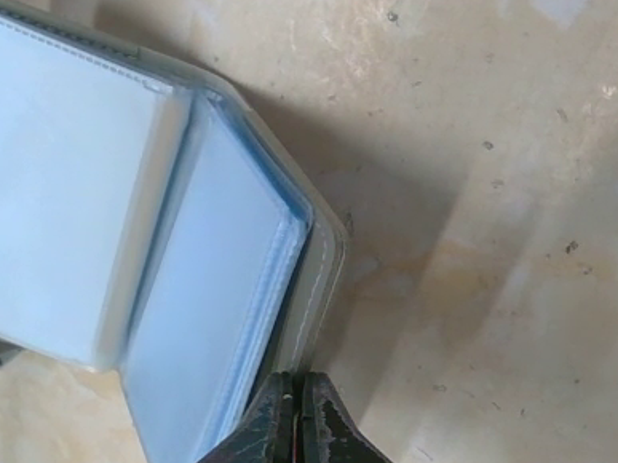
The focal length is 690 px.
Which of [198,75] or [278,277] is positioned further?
[198,75]

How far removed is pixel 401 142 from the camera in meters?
0.164

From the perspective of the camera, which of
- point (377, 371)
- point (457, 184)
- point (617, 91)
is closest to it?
point (617, 91)

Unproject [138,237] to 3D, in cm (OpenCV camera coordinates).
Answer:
(-4.7, 0.2, 19.1)

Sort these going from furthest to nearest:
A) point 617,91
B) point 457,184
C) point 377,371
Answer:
point 377,371, point 457,184, point 617,91

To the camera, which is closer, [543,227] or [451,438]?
[543,227]

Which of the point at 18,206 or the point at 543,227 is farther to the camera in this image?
the point at 18,206

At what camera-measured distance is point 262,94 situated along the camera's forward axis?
0.182 meters

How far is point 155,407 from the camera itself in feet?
0.628

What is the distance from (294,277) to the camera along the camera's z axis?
145 millimetres

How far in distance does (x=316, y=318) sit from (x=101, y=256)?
7.6 cm

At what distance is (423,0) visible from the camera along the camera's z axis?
0.509ft

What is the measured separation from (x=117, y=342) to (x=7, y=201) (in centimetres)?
5.1

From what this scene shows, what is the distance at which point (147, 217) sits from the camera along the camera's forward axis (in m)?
0.189

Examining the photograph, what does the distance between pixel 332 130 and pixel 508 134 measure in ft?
0.143

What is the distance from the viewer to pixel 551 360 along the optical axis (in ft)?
0.507

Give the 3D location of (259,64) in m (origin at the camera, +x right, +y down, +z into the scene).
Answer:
(-0.012, -0.042, 0.181)

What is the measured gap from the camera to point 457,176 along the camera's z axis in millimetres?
158

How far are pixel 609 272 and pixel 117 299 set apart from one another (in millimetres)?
131

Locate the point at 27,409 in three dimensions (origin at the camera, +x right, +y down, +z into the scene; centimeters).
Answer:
(-11.1, 7.1, 27.0)

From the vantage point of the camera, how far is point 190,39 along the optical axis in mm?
191

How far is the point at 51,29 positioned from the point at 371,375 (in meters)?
0.120

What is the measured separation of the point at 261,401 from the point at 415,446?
2.93 inches
